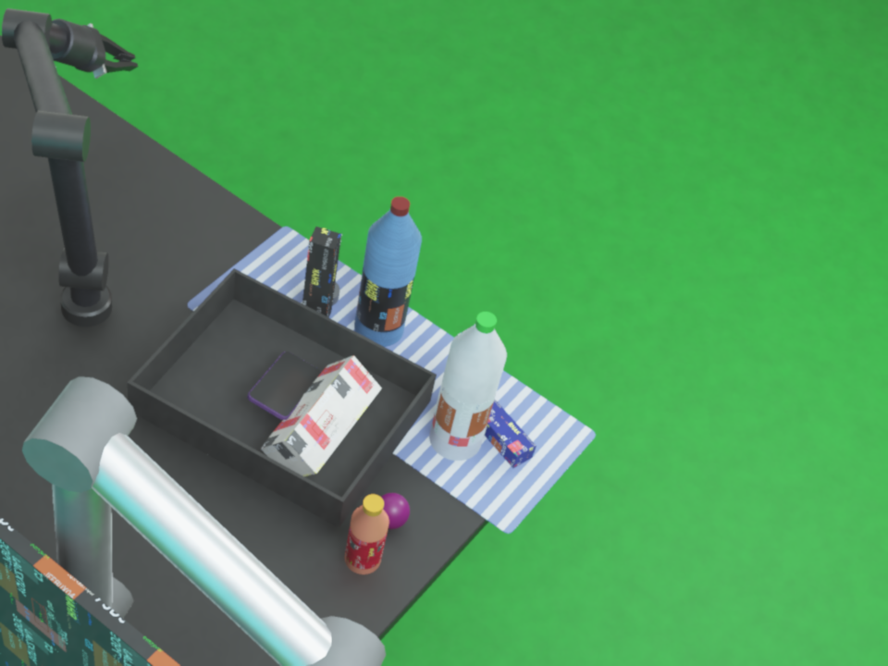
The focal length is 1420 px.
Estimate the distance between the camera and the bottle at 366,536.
Approximately 2.10 meters
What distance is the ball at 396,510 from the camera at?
Approximately 2.20 meters
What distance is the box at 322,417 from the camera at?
Approximately 2.24 meters
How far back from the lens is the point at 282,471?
Approximately 2.20 meters
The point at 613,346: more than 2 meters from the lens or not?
Yes
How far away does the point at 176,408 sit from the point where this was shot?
Approximately 2.23 meters
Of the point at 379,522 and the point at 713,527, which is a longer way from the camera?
The point at 713,527
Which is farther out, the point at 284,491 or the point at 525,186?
The point at 525,186
